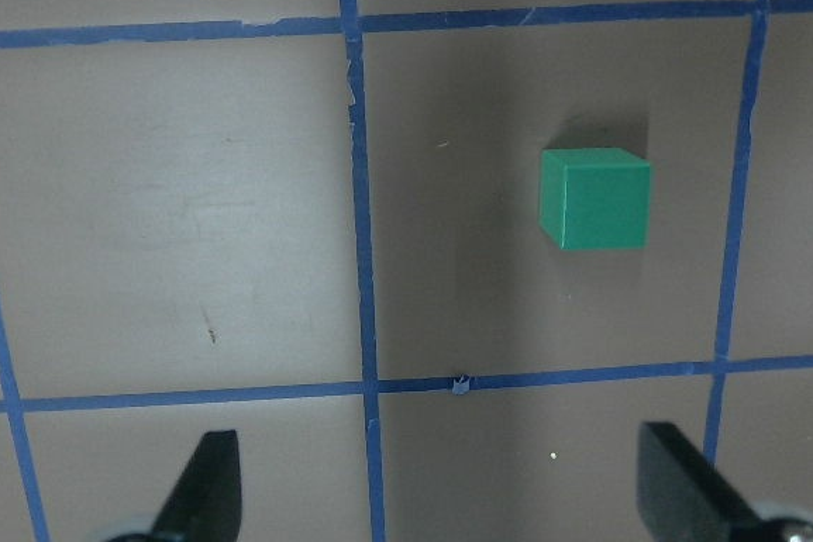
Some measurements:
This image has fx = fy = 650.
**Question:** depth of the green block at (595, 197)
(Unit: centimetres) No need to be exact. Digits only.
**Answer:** 37

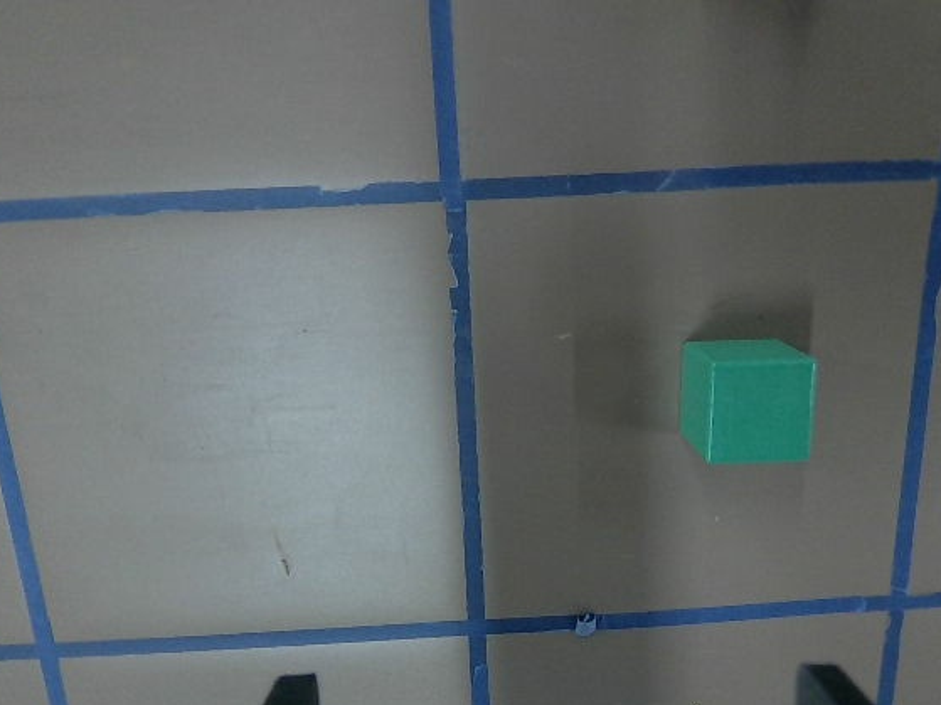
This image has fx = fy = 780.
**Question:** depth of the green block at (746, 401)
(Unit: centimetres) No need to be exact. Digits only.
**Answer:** 37

